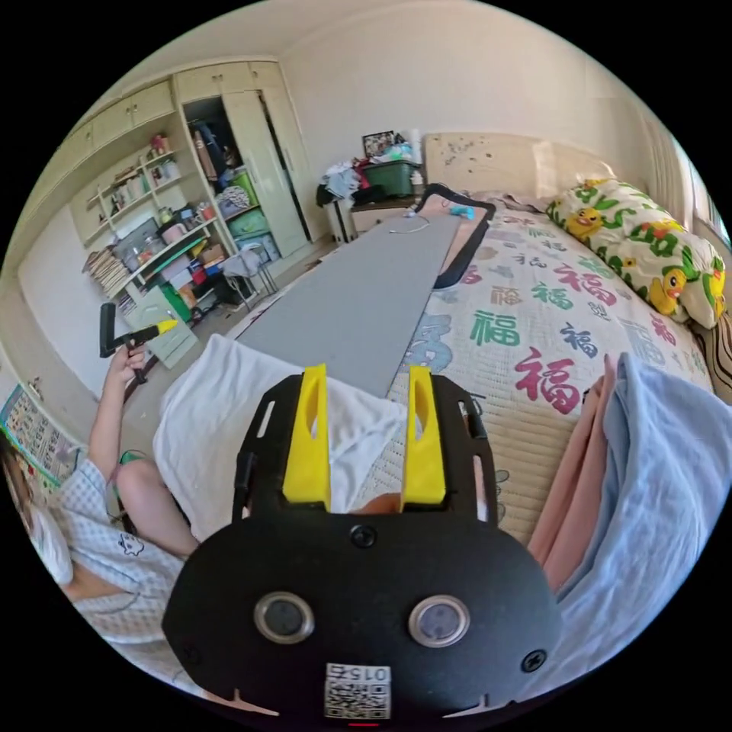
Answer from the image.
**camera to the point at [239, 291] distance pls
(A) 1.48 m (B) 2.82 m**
(A)

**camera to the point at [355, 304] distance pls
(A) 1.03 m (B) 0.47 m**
(B)

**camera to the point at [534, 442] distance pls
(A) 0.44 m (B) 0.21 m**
(B)

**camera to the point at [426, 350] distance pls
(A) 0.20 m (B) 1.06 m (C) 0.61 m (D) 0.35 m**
(D)

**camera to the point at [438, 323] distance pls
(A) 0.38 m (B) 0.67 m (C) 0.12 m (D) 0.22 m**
(A)

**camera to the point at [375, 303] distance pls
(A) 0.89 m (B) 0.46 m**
(B)

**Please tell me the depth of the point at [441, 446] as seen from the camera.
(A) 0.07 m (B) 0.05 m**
(A)

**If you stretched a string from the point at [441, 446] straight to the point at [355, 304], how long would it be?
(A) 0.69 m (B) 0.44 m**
(B)

